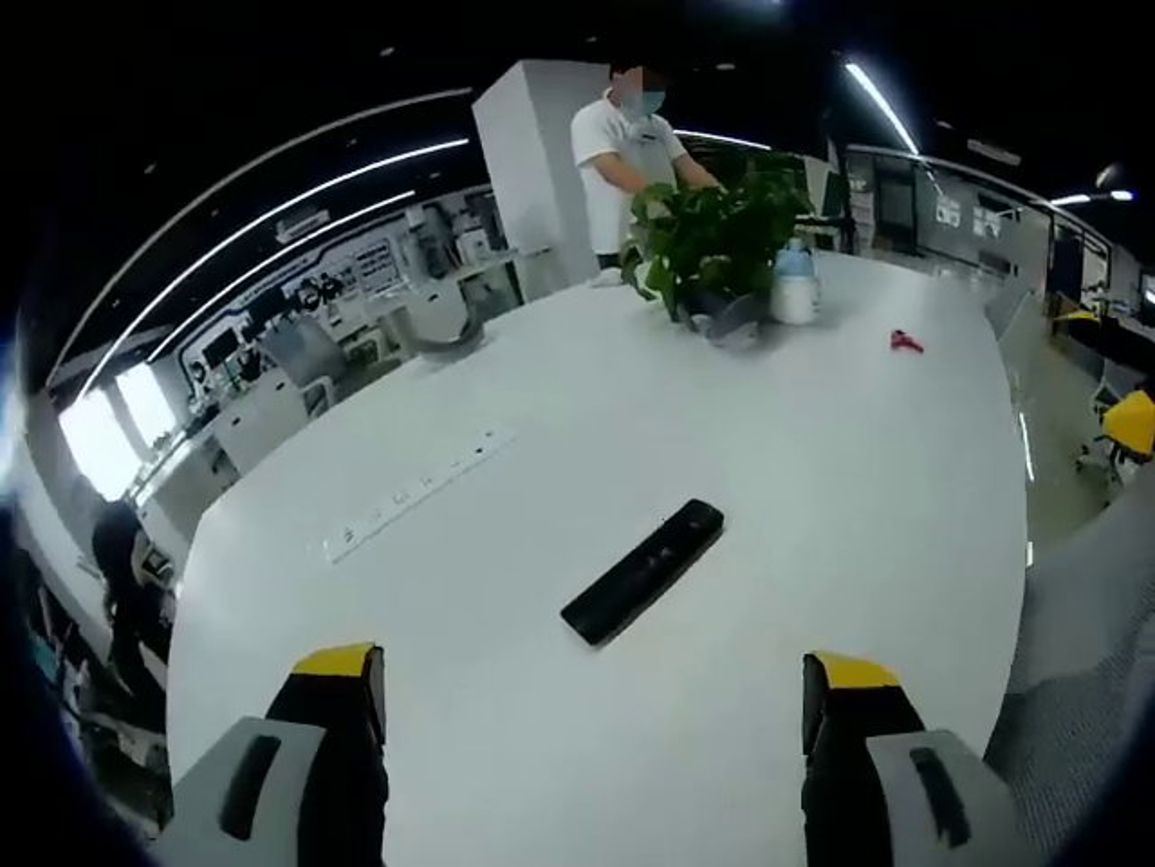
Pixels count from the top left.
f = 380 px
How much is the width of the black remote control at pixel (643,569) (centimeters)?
4.0 cm
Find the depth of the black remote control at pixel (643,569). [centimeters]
27.6 cm
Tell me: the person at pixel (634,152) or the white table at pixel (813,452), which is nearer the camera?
The white table
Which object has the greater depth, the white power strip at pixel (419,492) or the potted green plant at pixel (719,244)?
The potted green plant
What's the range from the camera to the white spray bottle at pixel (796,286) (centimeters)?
54.7 cm
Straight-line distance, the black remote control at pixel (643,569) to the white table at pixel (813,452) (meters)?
0.220 m
